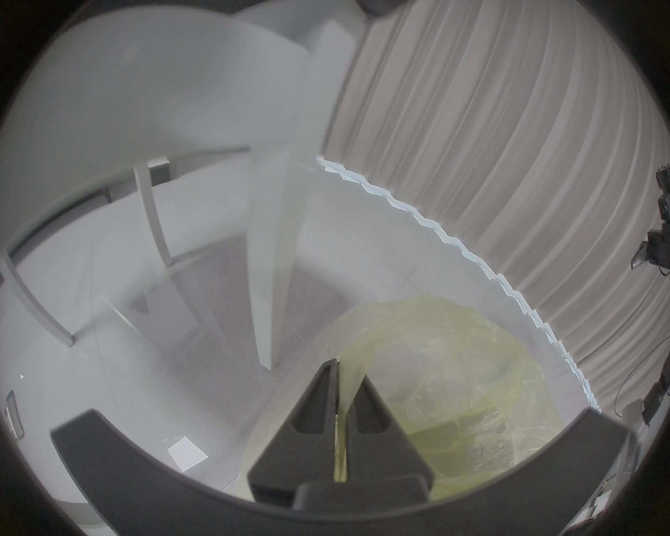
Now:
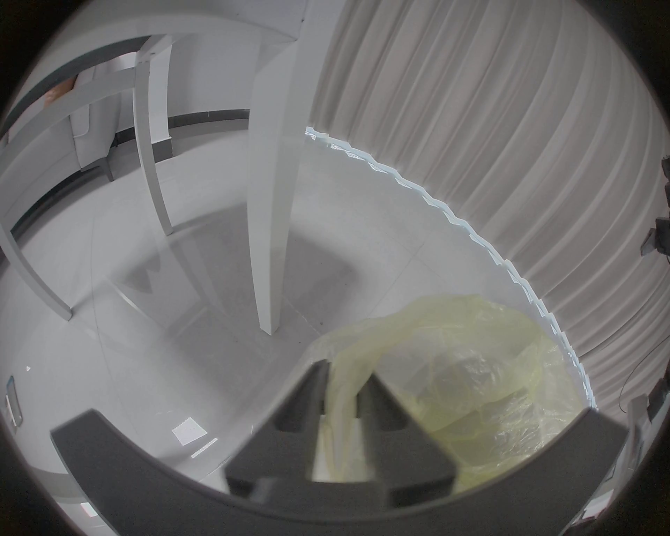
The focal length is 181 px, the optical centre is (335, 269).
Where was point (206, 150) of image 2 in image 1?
[204, 174]
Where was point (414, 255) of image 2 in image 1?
[406, 279]
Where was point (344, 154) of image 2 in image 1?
[339, 177]
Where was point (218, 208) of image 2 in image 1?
[217, 237]
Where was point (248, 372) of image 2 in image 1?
[248, 399]
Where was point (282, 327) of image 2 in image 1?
[279, 356]
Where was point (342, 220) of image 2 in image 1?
[336, 247]
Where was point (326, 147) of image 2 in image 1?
[321, 171]
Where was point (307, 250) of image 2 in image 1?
[302, 280]
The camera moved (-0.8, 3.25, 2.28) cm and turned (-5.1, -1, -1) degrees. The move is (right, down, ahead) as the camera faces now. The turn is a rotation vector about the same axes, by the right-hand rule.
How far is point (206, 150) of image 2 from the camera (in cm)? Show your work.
Same point in image 1: (204, 174)
Lens distortion: too large to triangulate
Depth by eye ≈ 67.3 cm
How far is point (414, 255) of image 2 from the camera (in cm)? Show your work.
Same point in image 1: (406, 279)
Lens distortion: small
Without the rotation = (406, 279) rotated by (5.1, 1, 1) degrees = (410, 264)
Disparity in y = 264 − 255 = 9 px, too small to triangulate
Depth by eye ≈ 59.8 cm
